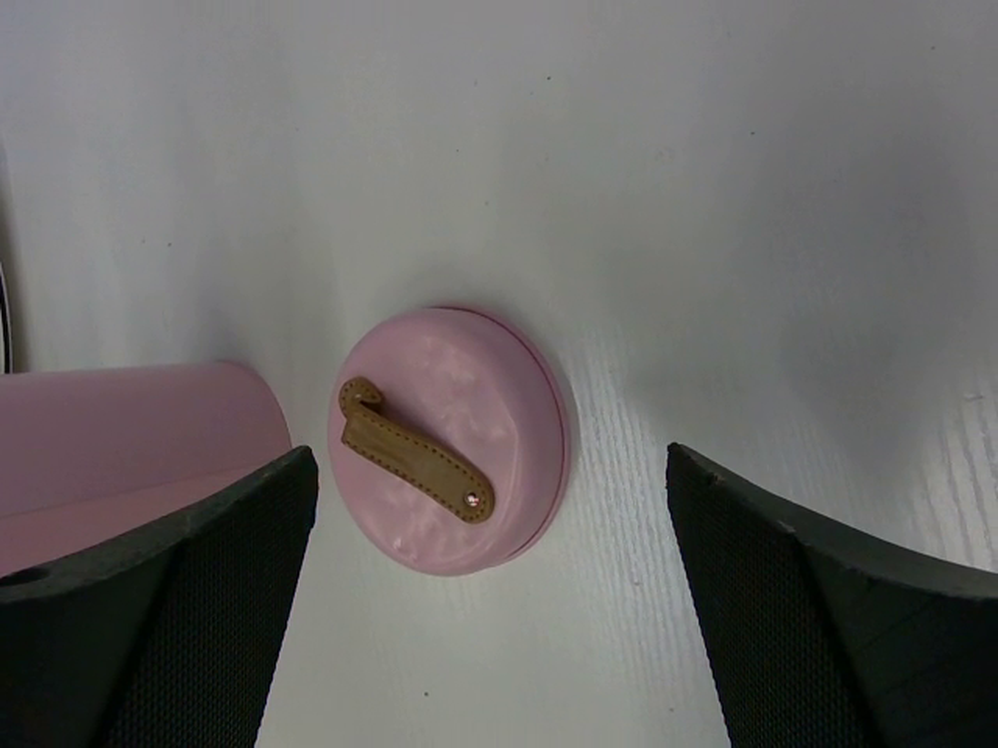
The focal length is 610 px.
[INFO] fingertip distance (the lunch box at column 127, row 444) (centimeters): 18.0
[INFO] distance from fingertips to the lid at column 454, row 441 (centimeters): 7.5
